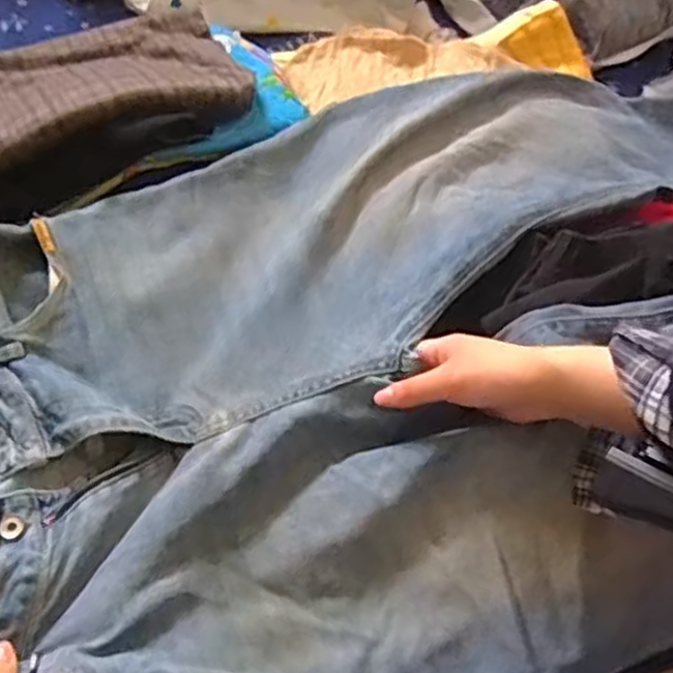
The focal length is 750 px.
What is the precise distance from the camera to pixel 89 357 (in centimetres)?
57.5

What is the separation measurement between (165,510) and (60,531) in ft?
0.25

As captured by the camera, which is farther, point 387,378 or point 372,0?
point 372,0

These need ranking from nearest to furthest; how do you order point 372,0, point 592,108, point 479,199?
point 479,199 → point 592,108 → point 372,0

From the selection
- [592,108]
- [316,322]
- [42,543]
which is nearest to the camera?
[42,543]

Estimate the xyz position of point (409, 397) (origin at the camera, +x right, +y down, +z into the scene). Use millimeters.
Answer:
(49, 43, 524)

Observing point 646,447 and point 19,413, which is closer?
point 646,447

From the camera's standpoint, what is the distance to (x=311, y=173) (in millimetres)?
683

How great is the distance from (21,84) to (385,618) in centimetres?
59.1

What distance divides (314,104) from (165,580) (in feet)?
1.56

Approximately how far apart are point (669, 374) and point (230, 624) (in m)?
0.30

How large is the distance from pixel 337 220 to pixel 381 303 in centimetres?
9.9

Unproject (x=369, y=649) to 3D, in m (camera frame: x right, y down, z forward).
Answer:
(0.022, 0.209, 0.490)

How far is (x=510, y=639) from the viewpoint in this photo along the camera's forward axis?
504 millimetres

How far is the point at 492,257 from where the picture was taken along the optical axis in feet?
1.99

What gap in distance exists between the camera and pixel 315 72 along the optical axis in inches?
30.25

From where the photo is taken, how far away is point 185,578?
18.90 inches

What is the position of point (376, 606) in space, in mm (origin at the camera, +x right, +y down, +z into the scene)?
(27, 185, 506)

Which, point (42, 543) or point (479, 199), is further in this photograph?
point (479, 199)

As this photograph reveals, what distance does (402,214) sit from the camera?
25.20 inches

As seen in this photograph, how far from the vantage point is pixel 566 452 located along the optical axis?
51.7 cm

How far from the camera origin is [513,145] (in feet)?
2.38
